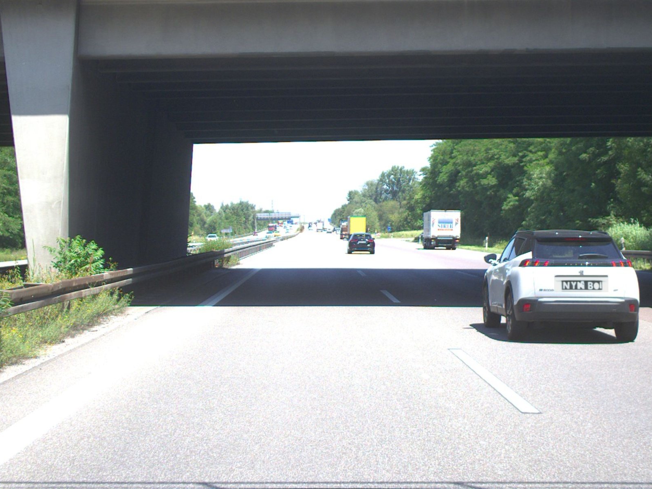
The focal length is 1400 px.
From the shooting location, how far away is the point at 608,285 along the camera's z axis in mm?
17105

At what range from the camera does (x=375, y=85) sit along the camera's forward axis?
114ft

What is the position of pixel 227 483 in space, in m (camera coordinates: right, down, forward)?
(-0.59, 1.43, 8.43)

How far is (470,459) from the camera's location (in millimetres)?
9313

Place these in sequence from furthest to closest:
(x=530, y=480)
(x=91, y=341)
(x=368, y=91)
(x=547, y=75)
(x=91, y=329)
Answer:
(x=368, y=91), (x=547, y=75), (x=91, y=329), (x=91, y=341), (x=530, y=480)

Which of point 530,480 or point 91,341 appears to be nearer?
point 530,480

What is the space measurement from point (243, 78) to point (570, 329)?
16213mm

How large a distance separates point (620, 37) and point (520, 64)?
301 centimetres

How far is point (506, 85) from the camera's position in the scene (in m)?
35.3

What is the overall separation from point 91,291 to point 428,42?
9295 mm

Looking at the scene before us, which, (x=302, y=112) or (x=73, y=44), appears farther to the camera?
(x=302, y=112)

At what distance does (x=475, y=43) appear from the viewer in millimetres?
27003

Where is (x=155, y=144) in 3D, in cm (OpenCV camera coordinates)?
(-456, -266, 3729)

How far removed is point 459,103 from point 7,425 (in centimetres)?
3143

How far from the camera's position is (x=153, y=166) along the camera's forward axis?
3739 centimetres

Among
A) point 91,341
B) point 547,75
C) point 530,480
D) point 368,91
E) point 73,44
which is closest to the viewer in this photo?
point 530,480

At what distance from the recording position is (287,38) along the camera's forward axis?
26.7 metres

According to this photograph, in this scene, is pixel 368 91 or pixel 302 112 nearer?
pixel 368 91

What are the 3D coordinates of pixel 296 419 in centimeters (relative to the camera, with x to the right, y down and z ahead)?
(-24, 140, 1131)

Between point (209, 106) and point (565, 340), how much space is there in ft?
74.1

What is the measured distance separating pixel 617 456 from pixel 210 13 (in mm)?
18497

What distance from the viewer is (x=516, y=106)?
136 ft

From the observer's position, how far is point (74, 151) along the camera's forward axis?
25976 mm
